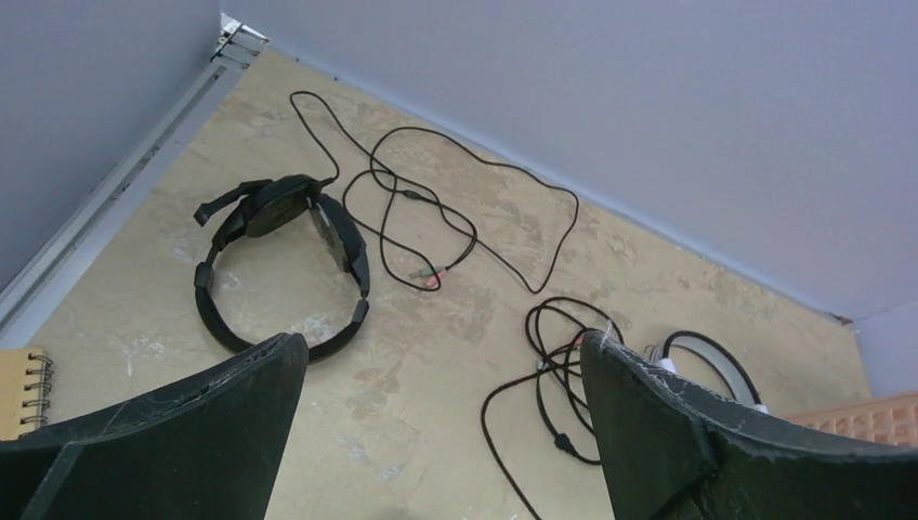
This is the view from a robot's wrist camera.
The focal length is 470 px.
With respect to the picture, does the headphones @ 275,200 head down or up to reach the tan notebook @ 27,373?
A: up B: down
B
In the photo, do the fingertips sit to the right or to the left of the headphones @ 275,200?
A: right B: left
A
The headphones @ 275,200 is the destination. Which way should the tan notebook @ 27,373 be pushed: left or right?
A: left B: right
B
